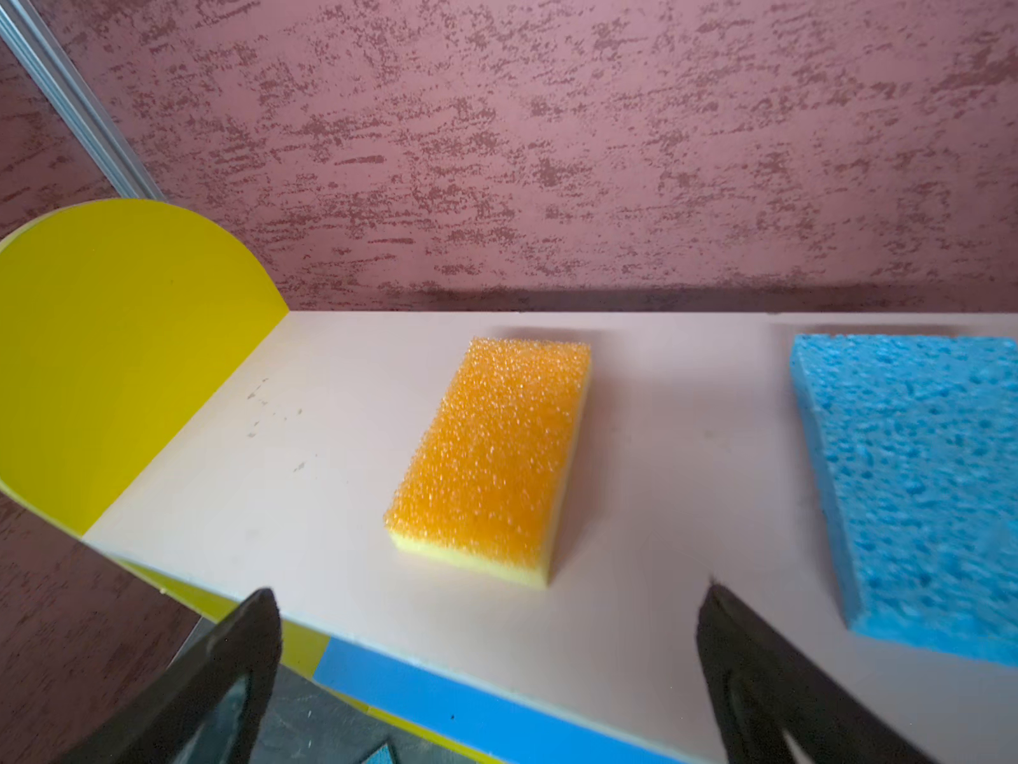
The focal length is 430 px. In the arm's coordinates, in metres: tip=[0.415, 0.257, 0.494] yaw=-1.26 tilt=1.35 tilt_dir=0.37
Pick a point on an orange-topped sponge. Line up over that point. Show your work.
Orange-topped sponge: at (493, 456)
Where the gripper would land: (540, 722)
Error right in the picture ≈ -0.008 m
Error up in the picture ≈ 0.086 m
Picture right, in the arm's axes = (cos(yaw), sin(yaw)) = (cos(-1.26), sin(-1.26)) = (0.306, -0.952)
Picture up, in the arm's axes = (-sin(yaw), cos(yaw)) = (0.952, 0.306)
Move = error right × picture right + error up × picture up = -0.008 × (0.306, -0.952) + 0.086 × (0.952, 0.306) = (0.079, 0.034) m
Goal = tip + move = (0.415, 0.257) + (0.079, 0.034) = (0.494, 0.291) m
Length of the move = √(0.079² + 0.034²) = 0.086 m
Already lined up (within 0.02 m)? 0.086 ≥ 0.02, so no
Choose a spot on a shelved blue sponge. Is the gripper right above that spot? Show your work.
Shelved blue sponge: at (948, 483)
Where the gripper would land: (540, 722)
Error right in the picture ≈ 0.147 m
Error up in the picture ≈ 0.050 m
Picture right, in the arm's axes = (cos(yaw), sin(yaw)) = (cos(-1.26), sin(-1.26)) = (0.306, -0.952)
Picture up, in the arm's axes = (-sin(yaw), cos(yaw)) = (0.952, 0.306)
Move = error right × picture right + error up × picture up = 0.147 × (0.306, -0.952) + 0.050 × (0.952, 0.306) = (0.093, -0.125) m
Goal = tip + move = (0.415, 0.257) + (0.093, -0.125) = (0.508, 0.132) m
Length of the move = √(0.093² + (-0.125)²) = 0.156 m
Lined up (within 0.02 m)? 0.156 ≥ 0.02, so no
